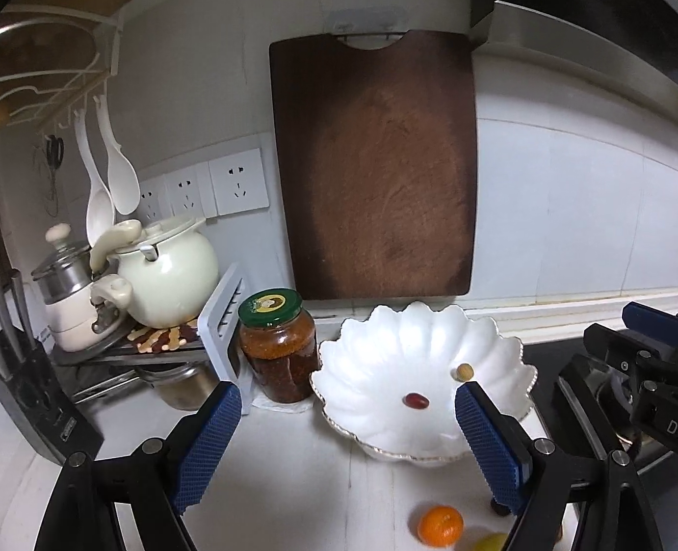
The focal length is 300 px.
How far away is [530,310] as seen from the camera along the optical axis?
0.47 meters

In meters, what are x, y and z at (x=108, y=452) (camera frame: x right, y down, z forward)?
(-0.367, 0.263, 0.306)

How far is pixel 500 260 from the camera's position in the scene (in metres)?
0.45

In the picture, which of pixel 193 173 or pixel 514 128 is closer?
pixel 514 128

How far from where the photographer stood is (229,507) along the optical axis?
0.25 m

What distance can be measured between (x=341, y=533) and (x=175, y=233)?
394mm

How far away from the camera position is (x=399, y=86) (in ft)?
1.08

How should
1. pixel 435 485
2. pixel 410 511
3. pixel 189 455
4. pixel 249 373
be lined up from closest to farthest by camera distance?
pixel 189 455 < pixel 410 511 < pixel 435 485 < pixel 249 373

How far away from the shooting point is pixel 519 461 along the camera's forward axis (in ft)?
0.19

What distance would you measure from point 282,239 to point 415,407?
0.31m

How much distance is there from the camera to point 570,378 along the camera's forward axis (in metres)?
0.32

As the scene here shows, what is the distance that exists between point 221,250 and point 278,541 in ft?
1.41

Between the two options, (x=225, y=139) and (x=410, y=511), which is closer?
(x=410, y=511)

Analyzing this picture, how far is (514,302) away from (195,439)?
54.5cm

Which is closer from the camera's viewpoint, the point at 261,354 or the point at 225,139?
the point at 261,354

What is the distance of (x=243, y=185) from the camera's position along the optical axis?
42.3 cm

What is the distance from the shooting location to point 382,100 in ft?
1.12

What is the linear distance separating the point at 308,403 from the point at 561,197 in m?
0.52

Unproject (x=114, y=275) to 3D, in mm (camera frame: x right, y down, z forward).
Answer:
(-262, -6, 281)

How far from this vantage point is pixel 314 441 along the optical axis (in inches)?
13.34

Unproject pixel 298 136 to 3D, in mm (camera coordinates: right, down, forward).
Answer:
(-54, -185, 369)

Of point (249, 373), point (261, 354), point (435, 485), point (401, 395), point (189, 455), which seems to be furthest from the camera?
point (249, 373)

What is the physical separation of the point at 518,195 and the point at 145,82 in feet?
2.08
